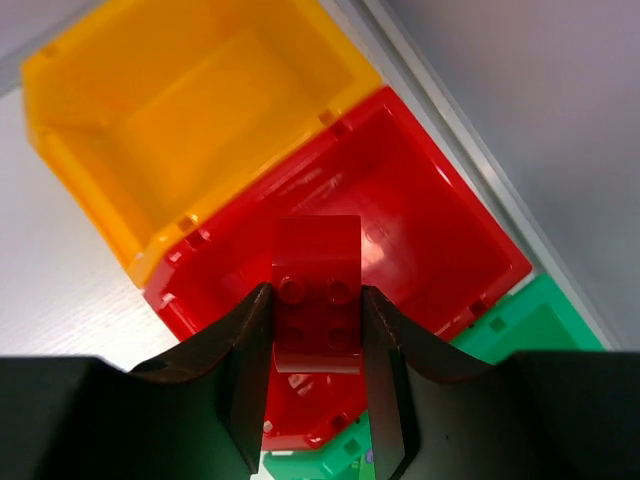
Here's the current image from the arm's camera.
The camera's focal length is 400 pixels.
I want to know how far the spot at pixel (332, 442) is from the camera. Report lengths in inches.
around 7.3 in
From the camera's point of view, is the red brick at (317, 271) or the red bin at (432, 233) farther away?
the red bin
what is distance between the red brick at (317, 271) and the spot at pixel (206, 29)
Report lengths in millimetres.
around 198 mm
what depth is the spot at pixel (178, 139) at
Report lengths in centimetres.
around 27.1 cm
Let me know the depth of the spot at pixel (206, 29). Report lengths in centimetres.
around 24.9 cm
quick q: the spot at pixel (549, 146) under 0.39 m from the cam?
yes
